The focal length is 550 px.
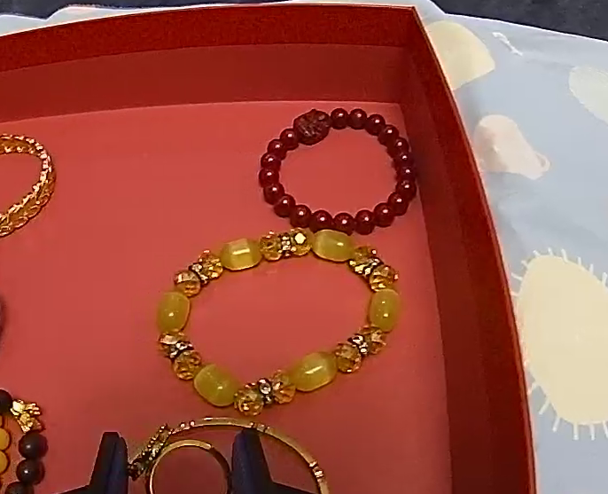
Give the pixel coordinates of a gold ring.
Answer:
(189, 483)

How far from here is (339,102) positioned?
0.766 feet

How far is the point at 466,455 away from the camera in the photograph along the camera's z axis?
13.5 cm

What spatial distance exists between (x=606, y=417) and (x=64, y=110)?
25.2 cm

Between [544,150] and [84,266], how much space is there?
0.195m

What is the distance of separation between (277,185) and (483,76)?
116mm

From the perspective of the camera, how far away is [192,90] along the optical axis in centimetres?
23.0

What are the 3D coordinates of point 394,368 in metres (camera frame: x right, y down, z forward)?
(0.028, 0.036, 0.162)

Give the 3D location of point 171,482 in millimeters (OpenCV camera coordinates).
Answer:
(-35, 65, 139)

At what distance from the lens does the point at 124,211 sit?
19.9 centimetres

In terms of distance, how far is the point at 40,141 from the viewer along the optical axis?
22.4 centimetres

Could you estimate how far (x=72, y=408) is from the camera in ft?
0.497

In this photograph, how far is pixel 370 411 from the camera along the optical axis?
0.154m

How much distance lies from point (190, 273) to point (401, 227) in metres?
0.076

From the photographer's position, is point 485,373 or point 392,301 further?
point 392,301

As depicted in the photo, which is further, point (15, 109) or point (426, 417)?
point (15, 109)

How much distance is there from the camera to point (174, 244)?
0.621 feet

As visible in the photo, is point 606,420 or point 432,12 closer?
point 606,420
